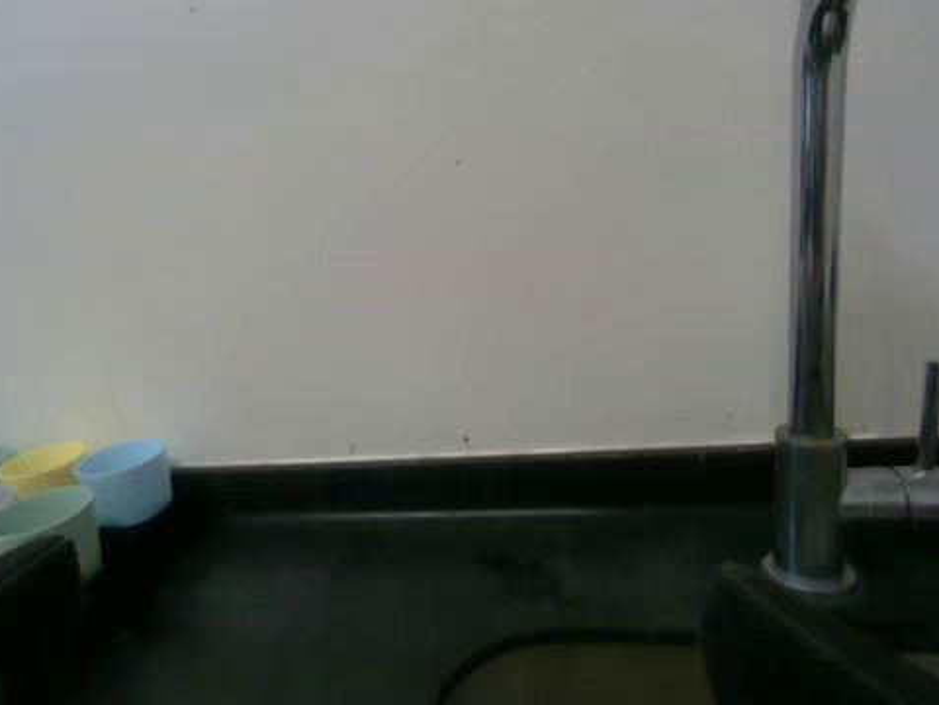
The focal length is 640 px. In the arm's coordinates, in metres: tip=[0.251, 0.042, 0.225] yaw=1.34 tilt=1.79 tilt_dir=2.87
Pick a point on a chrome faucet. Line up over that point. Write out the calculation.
Chrome faucet: pixel (812, 312)
Where the gripper would land: below the picture
Gap right in the picture ≈ 0.224 m
Gap up in the picture ≈ 0.266 m
Picture right, in the arm's axes = (cos(yaw), sin(yaw)) = (cos(1.34), sin(1.34)) = (0.229, 0.973)
Picture up, in the arm's axes = (-sin(yaw), cos(yaw)) = (-0.973, 0.229)
Move = gap right × picture right + gap up × picture up = 0.224 × (0.229, 0.973) + 0.266 × (-0.973, 0.229) = (-0.208, 0.279) m
Target = tip + move = (0.251, 0.042) + (-0.208, 0.279) = (0.043, 0.321) m
Length of the move = √((-0.208)² + 0.279²) = 0.348 m
Lined up to begin with (within 0.02 m)? 0.348 ≥ 0.02, so no
